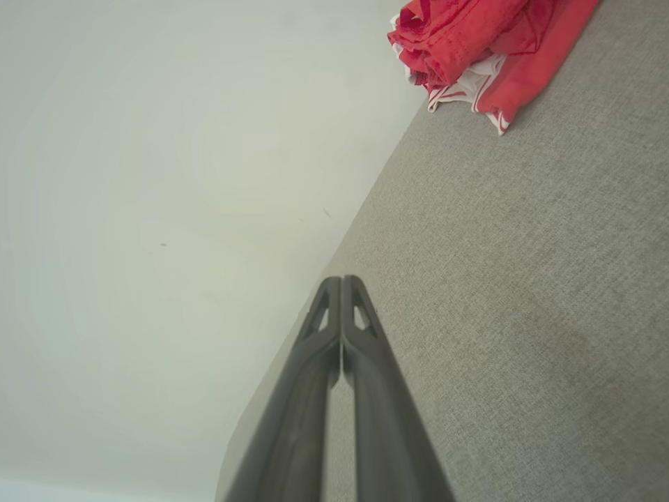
- Camera-wise, point (x=205, y=453) or point (x=445, y=336), which is closer?
1: point (x=205, y=453)
2: point (x=445, y=336)
- 2
- Camera-wise, point (x=498, y=41) or point (x=265, y=28), which is closer?
1: point (x=498, y=41)
2: point (x=265, y=28)
- 1
- Camera-wise, point (x=81, y=401) or point (x=343, y=34), which is closer?
1: point (x=81, y=401)
2: point (x=343, y=34)
- 2
- distance camera point (x=357, y=25)
1: 52.6 centimetres
2: 26.9 centimetres
3: 201.7 centimetres
4: 103.1 centimetres
- 1
